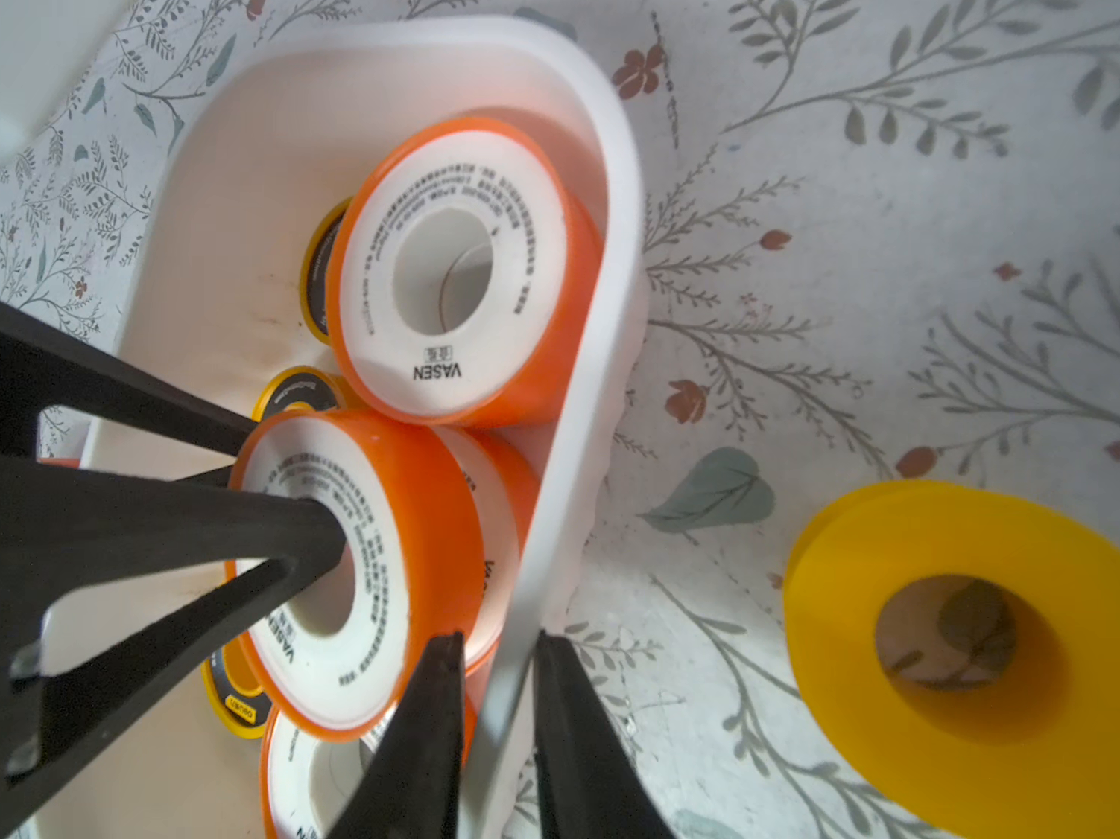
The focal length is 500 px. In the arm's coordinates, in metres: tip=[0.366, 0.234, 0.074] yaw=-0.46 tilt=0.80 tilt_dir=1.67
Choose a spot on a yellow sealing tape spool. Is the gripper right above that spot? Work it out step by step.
Yellow sealing tape spool: pixel (1071, 750)
Spot straight below the gripper: (498, 667)
Gap right in the picture ≈ 0.089 m
Gap up in the picture ≈ -0.008 m
Picture right, in the arm's axes = (cos(yaw), sin(yaw)) = (cos(-0.46), sin(-0.46)) = (0.896, -0.444)
Picture up, in the arm's axes = (-sin(yaw), cos(yaw)) = (0.444, 0.896)
Move = gap right × picture right + gap up × picture up = 0.089 × (0.896, -0.444) + (-0.008) × (0.444, 0.896) = (0.076, -0.047) m
Goal = tip + move = (0.366, 0.234) + (0.076, -0.047) = (0.442, 0.187) m
Length of the move = √(0.076² + (-0.047)²) = 0.089 m
Lined up (within 0.02 m)? 0.089 ≥ 0.02, so no
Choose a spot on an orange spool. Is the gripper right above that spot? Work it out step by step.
Orange spool: pixel (469, 241)
Spot straight below the gripper: (498, 667)
Gap right in the picture ≈ -0.017 m
Gap up in the picture ≈ 0.091 m
Picture right, in the arm's axes = (cos(yaw), sin(yaw)) = (cos(-0.46), sin(-0.46)) = (0.896, -0.444)
Picture up, in the arm's axes = (-sin(yaw), cos(yaw)) = (0.444, 0.896)
Move = gap right × picture right + gap up × picture up = -0.017 × (0.896, -0.444) + 0.091 × (0.444, 0.896) = (0.025, 0.089) m
Goal = tip + move = (0.366, 0.234) + (0.025, 0.089) = (0.391, 0.323) m
Length of the move = √(0.025² + 0.089²) = 0.092 m
Lined up (within 0.02 m)? 0.092 ≥ 0.02, so no
